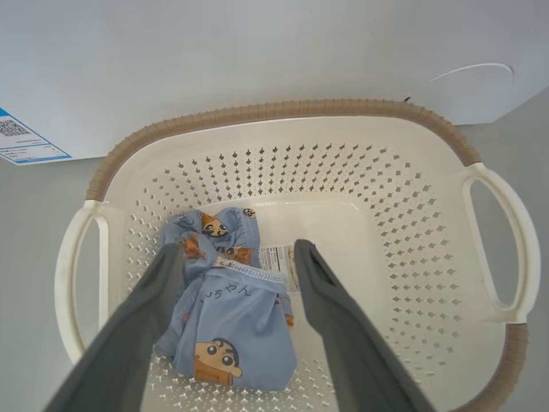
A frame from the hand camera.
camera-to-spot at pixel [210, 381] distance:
216 mm
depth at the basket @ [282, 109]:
222 mm
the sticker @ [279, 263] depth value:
313 mm
